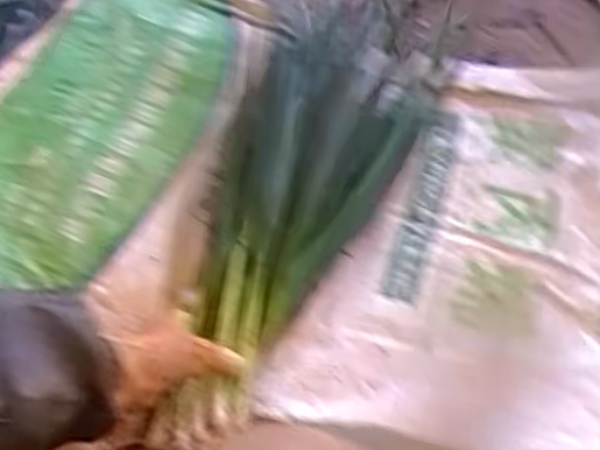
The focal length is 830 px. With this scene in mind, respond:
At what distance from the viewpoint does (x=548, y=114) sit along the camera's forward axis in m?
0.974

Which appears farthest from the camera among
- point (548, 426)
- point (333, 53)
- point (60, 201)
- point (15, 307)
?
point (333, 53)

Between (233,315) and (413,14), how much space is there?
1.788 ft

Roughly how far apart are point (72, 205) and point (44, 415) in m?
0.312

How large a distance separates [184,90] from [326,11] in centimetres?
26.3

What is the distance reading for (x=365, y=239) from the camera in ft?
2.826

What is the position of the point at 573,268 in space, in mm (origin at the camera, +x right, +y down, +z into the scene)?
(276, 44, 835)

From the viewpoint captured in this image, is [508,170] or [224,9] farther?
[224,9]

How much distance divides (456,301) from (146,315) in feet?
0.989

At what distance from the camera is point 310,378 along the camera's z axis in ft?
2.516

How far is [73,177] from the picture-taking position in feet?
2.674

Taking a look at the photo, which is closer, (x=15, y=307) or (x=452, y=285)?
(x=15, y=307)

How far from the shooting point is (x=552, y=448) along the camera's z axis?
698 millimetres

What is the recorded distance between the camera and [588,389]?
0.736 metres

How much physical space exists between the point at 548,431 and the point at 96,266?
1.395 ft

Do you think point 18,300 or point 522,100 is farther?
point 522,100

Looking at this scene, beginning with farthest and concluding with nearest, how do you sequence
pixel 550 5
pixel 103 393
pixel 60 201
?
pixel 550 5 → pixel 60 201 → pixel 103 393

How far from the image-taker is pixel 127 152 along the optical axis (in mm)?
847

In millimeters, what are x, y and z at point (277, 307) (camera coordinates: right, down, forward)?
(-21, 77, 782)

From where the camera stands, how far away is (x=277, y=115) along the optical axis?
903 mm

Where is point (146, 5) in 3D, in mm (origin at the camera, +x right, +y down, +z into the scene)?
(-187, -266, 1004)

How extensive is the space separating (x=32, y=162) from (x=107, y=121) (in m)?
0.091

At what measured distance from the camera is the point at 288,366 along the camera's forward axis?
77.4 cm
